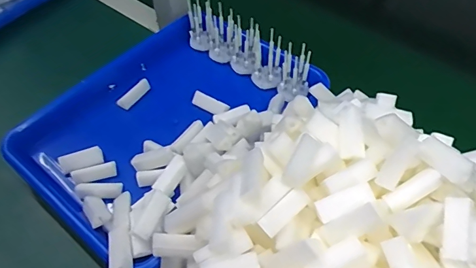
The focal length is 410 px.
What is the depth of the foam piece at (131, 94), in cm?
53.2
